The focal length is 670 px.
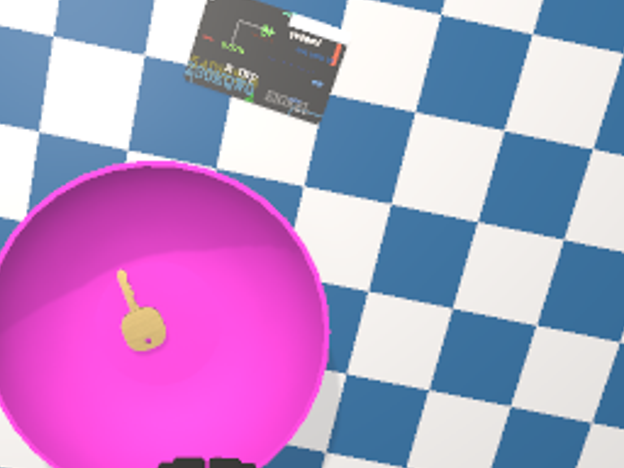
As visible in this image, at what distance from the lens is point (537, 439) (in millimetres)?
461

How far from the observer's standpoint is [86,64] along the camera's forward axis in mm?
396

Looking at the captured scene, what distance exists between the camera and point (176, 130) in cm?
40.8

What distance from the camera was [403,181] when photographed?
0.436m

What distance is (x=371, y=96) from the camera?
42.9cm

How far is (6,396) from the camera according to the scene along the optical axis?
348 mm

